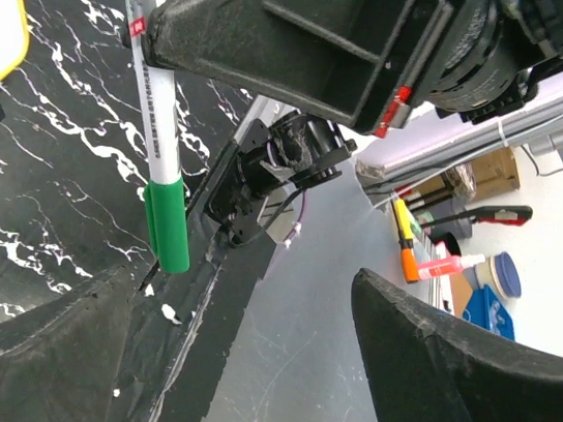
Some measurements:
[request] how far between pixel column 299, row 315 and pixel column 550, row 249
Give it in centimetres. Use a full sentence.
[reply] The distance separating pixel column 299, row 315 and pixel column 550, row 249 is roughly 247.9 centimeters.
[request] Depth estimate for pixel column 499, row 240, please. Give it in centimetres. Use a full sentence.
[reply] From where the picture was taken, pixel column 499, row 240 is about 273.2 centimeters away.
[request] Say the depth of pixel column 0, row 94. Give it in centimetres. Use a full sentence.
[reply] From the lens, pixel column 0, row 94 is about 36.5 centimeters away.
[request] distance from camera to pixel column 363, row 177? Give it in centimetres. Use a full sentence.
[reply] The estimated depth of pixel column 363, row 177 from the camera is 87.2 centimeters.
[request] Is pixel column 445, row 132 further back in the scene than pixel column 550, row 249?
[reply] no
[request] camera to pixel column 299, row 315 distance pls
Give it in centimetres. Use a full sentence.
[reply] Pixel column 299, row 315 has a depth from the camera of 58.3 centimeters.
[request] What's the camera's distance to pixel column 131, row 12? Give it in centimetres. Use a full sentence.
[reply] From the lens, pixel column 131, row 12 is about 11.6 centimeters away.
